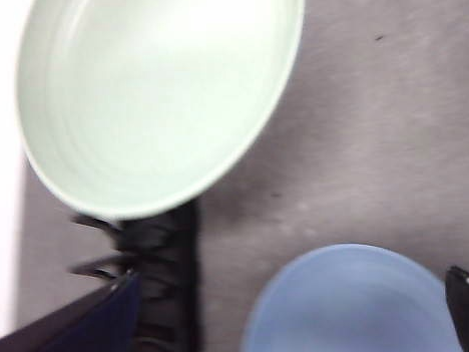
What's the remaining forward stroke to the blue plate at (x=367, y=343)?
~16 cm

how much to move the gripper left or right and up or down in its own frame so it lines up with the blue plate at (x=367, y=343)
5 cm right, 15 cm down

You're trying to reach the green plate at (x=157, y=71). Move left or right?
left

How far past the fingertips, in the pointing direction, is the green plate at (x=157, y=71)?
~20 cm

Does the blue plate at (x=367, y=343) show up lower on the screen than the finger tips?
yes

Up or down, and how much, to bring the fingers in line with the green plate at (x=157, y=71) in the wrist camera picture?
4 cm up

